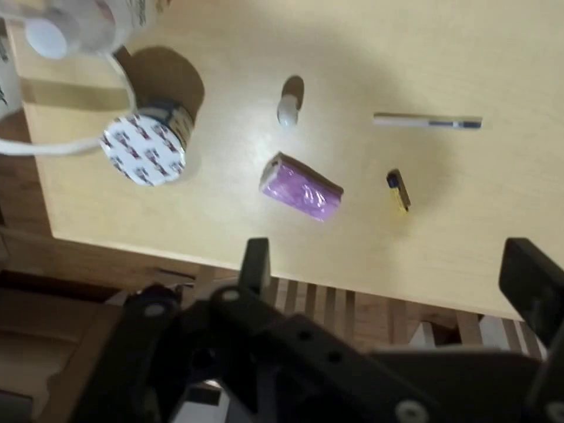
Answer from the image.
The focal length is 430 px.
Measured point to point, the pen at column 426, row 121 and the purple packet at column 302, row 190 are 193 mm apart.
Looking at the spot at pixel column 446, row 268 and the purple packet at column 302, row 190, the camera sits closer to the purple packet at column 302, row 190.
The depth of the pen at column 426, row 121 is 552 mm.
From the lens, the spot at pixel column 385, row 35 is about 496 mm away.
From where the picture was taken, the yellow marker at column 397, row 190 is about 613 mm away.
